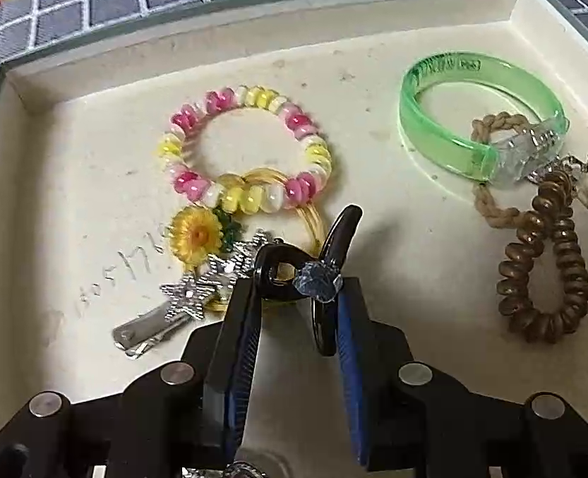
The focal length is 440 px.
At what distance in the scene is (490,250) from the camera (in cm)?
15.0

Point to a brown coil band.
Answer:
[546, 269]

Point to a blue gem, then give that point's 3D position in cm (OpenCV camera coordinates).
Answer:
(320, 279), at (0.7, 1.1, 11.6)

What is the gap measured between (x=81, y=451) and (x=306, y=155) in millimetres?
129

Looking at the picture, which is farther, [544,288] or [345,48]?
[345,48]

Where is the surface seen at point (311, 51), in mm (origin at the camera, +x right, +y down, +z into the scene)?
(9, -93, 202)

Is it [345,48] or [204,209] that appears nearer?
[204,209]

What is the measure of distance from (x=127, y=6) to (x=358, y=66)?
160mm

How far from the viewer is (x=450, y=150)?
0.152 meters

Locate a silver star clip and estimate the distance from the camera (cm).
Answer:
[182, 304], 13.5 cm

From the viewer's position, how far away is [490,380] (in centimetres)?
12.9

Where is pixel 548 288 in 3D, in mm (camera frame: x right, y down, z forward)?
(94, 21, 142)

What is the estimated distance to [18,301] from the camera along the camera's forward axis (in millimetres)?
139

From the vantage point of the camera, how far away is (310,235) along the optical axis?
15.0 centimetres

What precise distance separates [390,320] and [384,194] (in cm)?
4.9

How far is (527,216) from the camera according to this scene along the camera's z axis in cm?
13.6

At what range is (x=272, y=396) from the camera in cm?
12.9

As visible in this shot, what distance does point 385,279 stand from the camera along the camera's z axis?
0.146 metres

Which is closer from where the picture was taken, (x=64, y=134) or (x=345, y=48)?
(x=64, y=134)

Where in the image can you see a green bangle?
[478,114]

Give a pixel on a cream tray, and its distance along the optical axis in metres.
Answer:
[436, 36], 0.212 metres
